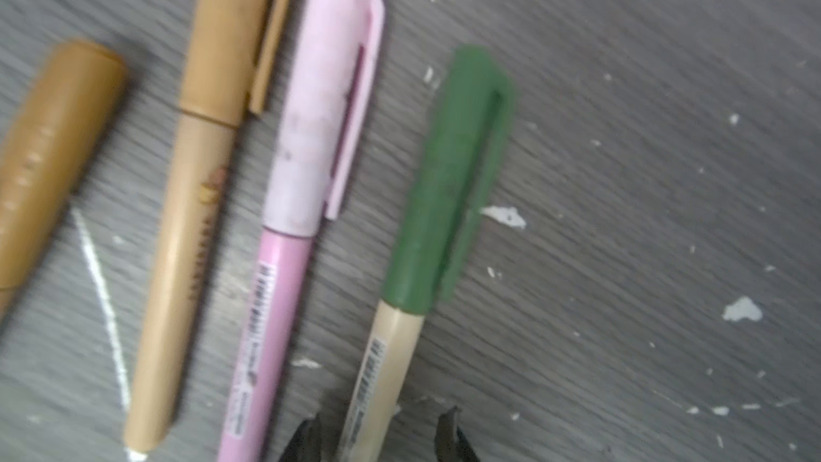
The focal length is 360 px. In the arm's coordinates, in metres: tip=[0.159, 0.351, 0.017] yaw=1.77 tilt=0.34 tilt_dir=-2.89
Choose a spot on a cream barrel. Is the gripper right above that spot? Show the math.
Cream barrel: at (391, 352)
Going straight down, the gripper lands at: (378, 437)
Gap right in the picture ≈ 0.003 m
Gap up in the picture ≈ 0.024 m
Picture right, in the arm's axes = (cos(yaw), sin(yaw)) = (cos(1.77), sin(1.77)) = (-0.198, 0.980)
Picture up, in the arm's axes = (-sin(yaw), cos(yaw)) = (-0.980, -0.198)
Move = gap right × picture right + gap up × picture up = 0.003 × (-0.198, 0.980) + 0.024 × (-0.980, -0.198) = (-0.024, -0.002) m
Target = tip + move = (0.159, 0.351) + (-0.024, -0.002) = (0.135, 0.349) m
Distance to move = √((-0.024)² + (-0.002)²) = 0.024 m
Lined up (within 0.02 m)? 0.024 ≥ 0.02, so no
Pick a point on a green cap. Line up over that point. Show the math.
Green cap: at (451, 173)
Going straight down, the gripper lands at: (378, 437)
Gap right in the picture ≈ 0.017 m
Gap up in the picture ≈ 0.064 m
Picture right, in the arm's axes = (cos(yaw), sin(yaw)) = (cos(1.77), sin(1.77)) = (-0.198, 0.980)
Picture up, in the arm's axes = (-sin(yaw), cos(yaw)) = (-0.980, -0.198)
Move = gap right × picture right + gap up × picture up = 0.017 × (-0.198, 0.980) + 0.064 × (-0.980, -0.198) = (-0.066, 0.004) m
Target = tip + move = (0.159, 0.351) + (-0.066, 0.004) = (0.093, 0.355) m
Distance to move = √((-0.066)² + 0.004²) = 0.066 m
Already lined up (within 0.02 m)? 0.066 ≥ 0.02, so no
